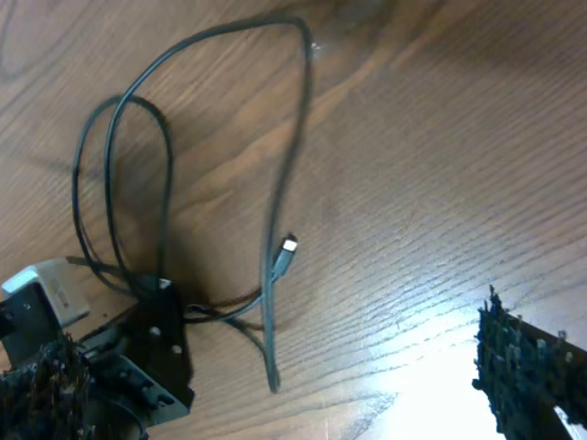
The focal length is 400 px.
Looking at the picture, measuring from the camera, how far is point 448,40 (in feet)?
0.78

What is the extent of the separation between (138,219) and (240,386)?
6.52 inches

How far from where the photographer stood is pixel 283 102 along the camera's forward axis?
0.28 meters

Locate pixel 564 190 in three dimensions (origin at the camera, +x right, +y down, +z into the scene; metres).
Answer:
(0.149, -0.017, 0.228)

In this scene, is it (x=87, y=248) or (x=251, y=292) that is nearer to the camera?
(x=251, y=292)

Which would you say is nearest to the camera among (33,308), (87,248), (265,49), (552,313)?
(33,308)

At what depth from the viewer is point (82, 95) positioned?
13.50 inches

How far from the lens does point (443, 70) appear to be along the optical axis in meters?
0.24

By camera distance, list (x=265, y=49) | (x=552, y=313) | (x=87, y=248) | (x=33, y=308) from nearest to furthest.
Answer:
(x=33, y=308) < (x=552, y=313) < (x=265, y=49) < (x=87, y=248)

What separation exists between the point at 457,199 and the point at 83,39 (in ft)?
1.09

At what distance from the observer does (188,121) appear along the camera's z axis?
30.7 centimetres

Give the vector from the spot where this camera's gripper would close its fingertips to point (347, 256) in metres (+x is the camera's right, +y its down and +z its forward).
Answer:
(0.044, -0.010, 0.182)

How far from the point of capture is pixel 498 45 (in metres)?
0.23

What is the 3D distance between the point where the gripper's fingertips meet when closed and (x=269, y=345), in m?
0.22

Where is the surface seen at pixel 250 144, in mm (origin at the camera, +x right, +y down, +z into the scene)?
(-32, -55, 291)

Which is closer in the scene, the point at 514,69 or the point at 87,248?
the point at 514,69

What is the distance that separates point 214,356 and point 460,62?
0.28m

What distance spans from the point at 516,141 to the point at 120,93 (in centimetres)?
29.7

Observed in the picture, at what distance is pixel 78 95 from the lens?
0.34m

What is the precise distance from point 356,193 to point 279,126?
72 mm

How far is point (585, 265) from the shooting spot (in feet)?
0.75

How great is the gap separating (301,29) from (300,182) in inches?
4.05

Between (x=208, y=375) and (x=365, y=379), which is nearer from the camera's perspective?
(x=365, y=379)

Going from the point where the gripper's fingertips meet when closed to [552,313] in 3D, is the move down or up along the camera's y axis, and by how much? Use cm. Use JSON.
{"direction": "down", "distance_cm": 2.0}

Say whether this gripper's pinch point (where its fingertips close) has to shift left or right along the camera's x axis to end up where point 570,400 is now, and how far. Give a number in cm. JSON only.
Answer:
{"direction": "right", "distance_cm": 5.3}

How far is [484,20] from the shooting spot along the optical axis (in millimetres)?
230

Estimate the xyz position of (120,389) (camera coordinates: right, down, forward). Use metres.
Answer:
(-0.106, 0.103, 0.235)
